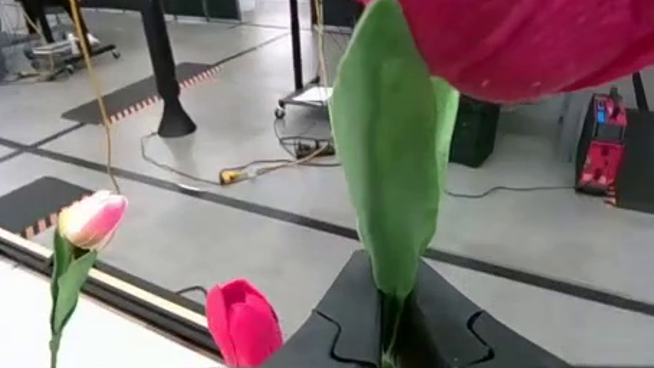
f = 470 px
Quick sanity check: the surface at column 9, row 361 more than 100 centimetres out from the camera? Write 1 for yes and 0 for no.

0

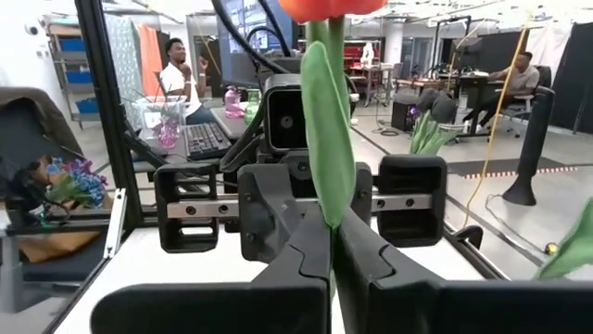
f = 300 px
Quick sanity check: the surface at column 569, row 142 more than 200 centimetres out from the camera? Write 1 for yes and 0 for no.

1

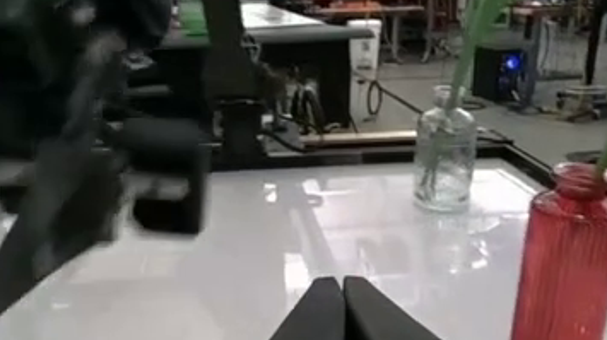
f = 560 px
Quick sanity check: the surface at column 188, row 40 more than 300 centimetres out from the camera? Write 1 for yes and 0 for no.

0

